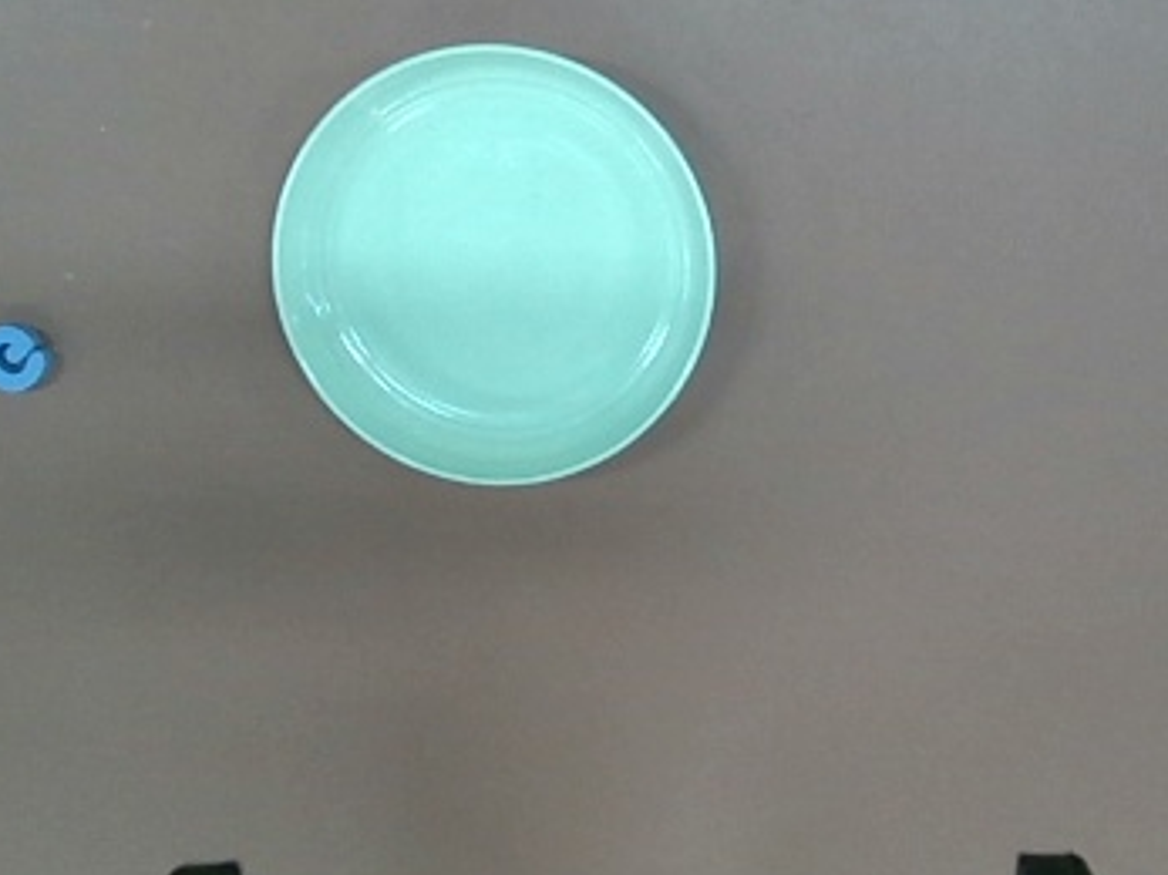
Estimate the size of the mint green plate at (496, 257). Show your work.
Physical size ≈ 19.7 cm
Edge pixels: (274, 264), (715, 264)
Size in the image = 715 - 274 = 441 px
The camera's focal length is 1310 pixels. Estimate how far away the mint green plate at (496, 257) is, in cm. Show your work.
Depth = focal length * physical size / size in the image = 1310 * 19.7 / 441 = 58.5 cm
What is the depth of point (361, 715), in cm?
66.1
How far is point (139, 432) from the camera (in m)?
0.63
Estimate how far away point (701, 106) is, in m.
0.59
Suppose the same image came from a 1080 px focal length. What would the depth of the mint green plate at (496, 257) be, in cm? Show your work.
Depth = focal length * physical size / size in the image = 1080 * 19.7 / 441 = 48.2 cm
